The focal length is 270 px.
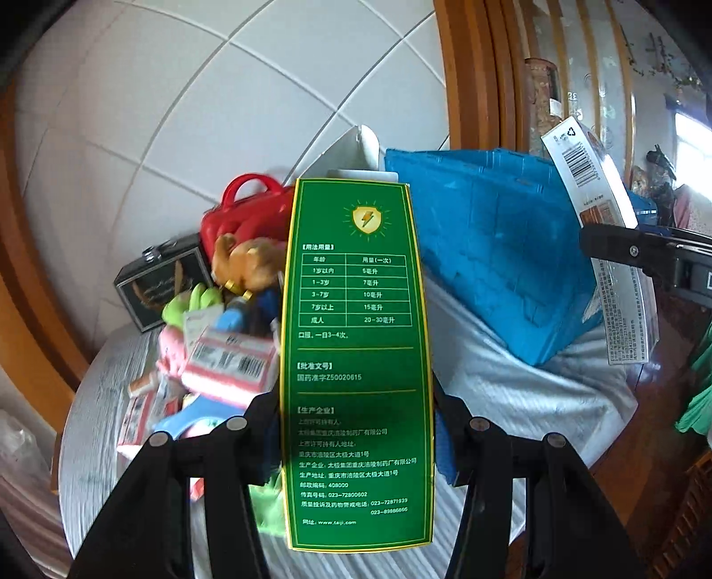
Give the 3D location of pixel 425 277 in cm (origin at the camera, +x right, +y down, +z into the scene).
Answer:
(16.3, -3.0, 62.6)

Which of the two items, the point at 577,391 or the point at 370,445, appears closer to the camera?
the point at 370,445

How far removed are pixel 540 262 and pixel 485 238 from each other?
0.354 feet

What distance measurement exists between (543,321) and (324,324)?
13.84 inches

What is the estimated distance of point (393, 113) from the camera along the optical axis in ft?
2.37

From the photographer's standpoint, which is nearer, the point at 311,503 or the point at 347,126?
the point at 311,503

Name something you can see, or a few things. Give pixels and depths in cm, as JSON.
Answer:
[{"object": "blue shoe sole", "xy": [194, 416], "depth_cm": 28.5}, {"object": "tall green medicine box", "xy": [356, 357], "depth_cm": 9.0}, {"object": "round white-clothed table", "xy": [512, 379], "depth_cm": 36.4}, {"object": "red toy bag", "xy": [250, 214], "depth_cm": 55.7}, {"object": "black gift box", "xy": [165, 281], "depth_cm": 55.5}]

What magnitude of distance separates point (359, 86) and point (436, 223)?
50.6 centimetres

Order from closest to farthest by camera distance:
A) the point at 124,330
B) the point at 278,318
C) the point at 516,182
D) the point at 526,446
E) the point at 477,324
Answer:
1. the point at 526,446
2. the point at 516,182
3. the point at 278,318
4. the point at 477,324
5. the point at 124,330

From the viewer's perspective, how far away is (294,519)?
0.213 ft

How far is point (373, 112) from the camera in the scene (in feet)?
2.28

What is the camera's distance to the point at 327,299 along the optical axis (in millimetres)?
91

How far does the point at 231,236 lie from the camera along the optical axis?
1.592 feet

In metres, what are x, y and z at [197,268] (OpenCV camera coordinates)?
(-0.390, -0.055, 0.595)

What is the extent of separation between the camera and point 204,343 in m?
0.30

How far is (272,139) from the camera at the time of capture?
2.017ft

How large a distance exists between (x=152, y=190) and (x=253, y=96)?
350 millimetres

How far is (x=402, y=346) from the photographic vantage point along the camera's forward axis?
3.69 inches
